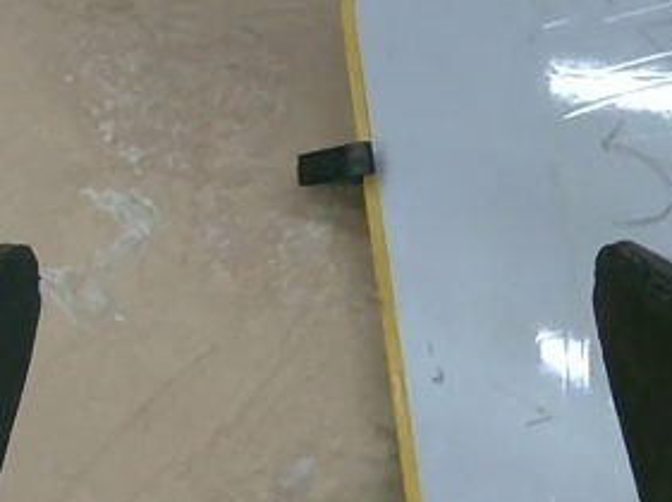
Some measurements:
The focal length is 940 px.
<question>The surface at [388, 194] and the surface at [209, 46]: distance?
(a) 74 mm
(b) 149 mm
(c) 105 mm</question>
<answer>c</answer>
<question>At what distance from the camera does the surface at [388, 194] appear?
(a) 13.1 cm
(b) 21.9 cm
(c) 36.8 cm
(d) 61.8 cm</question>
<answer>c</answer>
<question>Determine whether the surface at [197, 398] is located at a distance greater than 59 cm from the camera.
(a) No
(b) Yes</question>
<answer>a</answer>
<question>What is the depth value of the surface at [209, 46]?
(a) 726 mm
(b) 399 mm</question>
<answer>b</answer>
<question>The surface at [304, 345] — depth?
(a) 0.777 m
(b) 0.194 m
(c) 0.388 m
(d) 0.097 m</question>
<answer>c</answer>
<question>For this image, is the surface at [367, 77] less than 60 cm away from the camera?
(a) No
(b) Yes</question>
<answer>b</answer>
